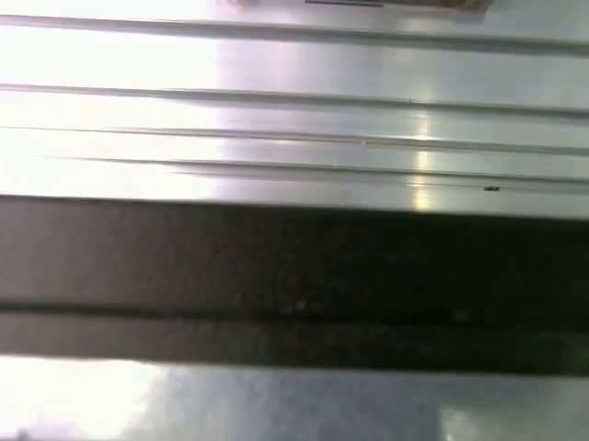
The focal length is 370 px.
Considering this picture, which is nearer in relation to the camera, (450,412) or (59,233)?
(450,412)

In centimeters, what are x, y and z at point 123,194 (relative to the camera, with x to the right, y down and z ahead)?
(-9.5, -1.7, 20.5)

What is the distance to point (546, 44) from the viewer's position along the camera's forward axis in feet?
0.682

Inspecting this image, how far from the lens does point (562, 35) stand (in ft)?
0.680

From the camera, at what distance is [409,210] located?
0.209m

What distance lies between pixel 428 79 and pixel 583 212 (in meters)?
0.117

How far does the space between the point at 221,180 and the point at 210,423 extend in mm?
124

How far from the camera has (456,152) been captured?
210 millimetres

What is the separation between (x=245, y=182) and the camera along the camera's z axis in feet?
0.675

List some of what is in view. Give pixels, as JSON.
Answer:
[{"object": "dark band", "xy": [295, 276]}]

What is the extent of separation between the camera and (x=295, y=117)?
20.8 cm

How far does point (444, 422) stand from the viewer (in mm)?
175

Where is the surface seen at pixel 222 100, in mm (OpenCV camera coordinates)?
(-40, -70, 206)

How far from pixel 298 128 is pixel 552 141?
14.8 centimetres

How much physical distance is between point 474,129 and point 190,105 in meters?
0.163

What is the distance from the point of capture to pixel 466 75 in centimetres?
20.7
